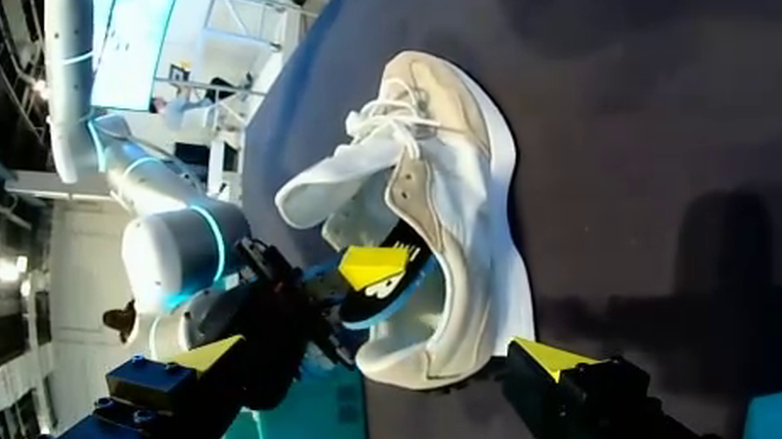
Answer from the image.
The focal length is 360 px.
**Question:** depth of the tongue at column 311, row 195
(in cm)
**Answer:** 21.7 cm

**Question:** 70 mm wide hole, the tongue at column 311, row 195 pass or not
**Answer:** yes

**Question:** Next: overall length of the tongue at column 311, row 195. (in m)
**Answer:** 0.087 m

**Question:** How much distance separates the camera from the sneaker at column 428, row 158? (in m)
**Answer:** 0.234 m

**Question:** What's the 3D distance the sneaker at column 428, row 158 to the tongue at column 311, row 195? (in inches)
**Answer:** 3.2 in

